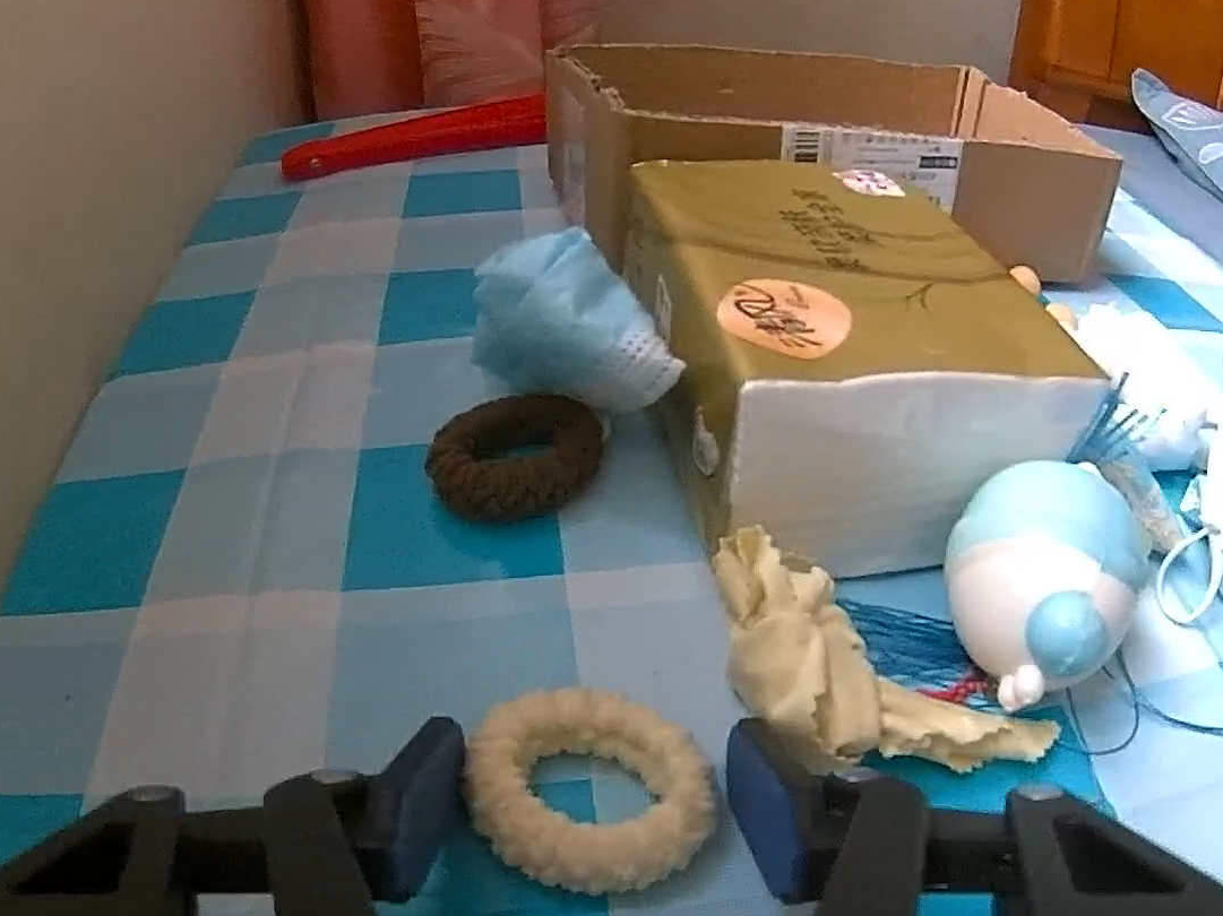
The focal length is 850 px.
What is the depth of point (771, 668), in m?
0.156
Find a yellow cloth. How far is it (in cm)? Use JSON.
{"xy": [799, 668], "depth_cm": 15.5}
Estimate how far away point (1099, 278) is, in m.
0.346
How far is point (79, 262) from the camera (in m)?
0.254
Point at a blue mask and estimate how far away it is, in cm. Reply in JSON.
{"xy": [560, 321], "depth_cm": 19.1}
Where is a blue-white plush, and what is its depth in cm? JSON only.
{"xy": [1044, 551], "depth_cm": 15.4}
